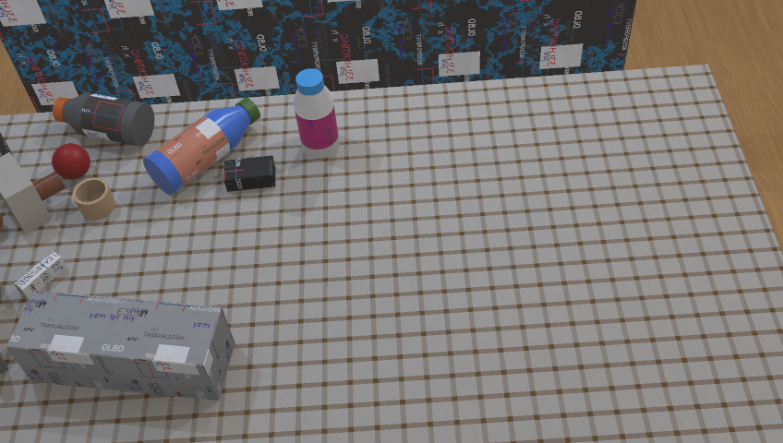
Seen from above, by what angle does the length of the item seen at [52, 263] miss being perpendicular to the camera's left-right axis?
41 deg

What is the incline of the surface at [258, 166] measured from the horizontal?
0 deg

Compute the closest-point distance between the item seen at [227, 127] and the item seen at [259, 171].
10mm

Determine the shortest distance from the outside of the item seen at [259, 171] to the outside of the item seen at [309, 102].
39mm

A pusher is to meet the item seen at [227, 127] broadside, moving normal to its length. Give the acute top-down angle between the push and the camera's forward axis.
47 deg

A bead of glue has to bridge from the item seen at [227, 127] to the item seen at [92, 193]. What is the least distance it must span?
46mm

